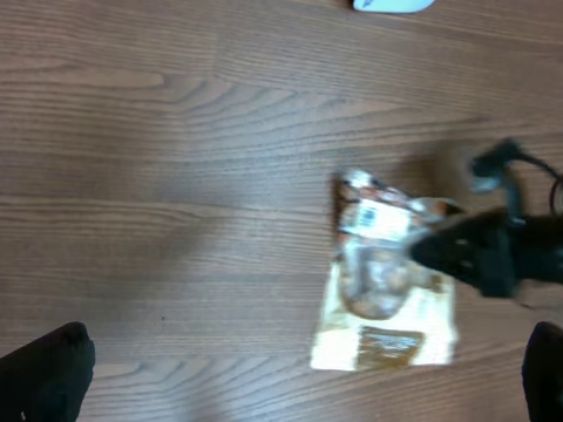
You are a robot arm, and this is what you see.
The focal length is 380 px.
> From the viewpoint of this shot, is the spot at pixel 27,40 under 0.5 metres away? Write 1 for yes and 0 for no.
1
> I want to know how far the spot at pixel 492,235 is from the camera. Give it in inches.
12.5
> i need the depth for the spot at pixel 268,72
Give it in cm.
38.8
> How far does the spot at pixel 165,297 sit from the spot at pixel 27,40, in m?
0.265
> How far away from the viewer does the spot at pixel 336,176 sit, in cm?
41.4
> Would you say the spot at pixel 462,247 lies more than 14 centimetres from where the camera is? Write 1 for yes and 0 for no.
1
